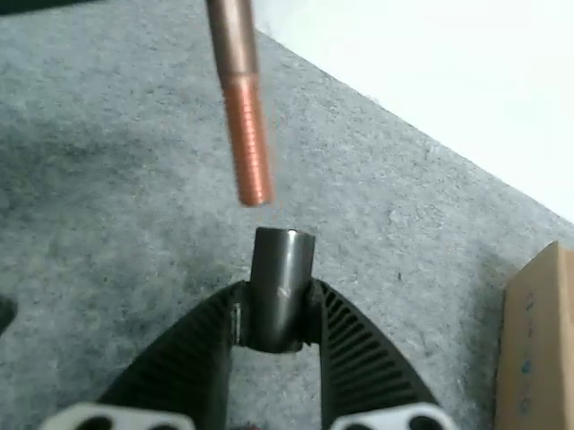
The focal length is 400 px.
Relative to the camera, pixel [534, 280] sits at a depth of 256 millimeters.
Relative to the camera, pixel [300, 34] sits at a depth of 461 millimeters.
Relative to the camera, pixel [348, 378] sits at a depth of 88 millimeters.
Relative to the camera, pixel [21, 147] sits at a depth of 240 millimeters.
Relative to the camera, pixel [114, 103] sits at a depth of 298 millimeters.
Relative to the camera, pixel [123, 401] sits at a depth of 75 millimeters.
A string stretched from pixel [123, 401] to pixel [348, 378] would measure 45 millimeters.
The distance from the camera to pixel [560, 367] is 186 millimeters.
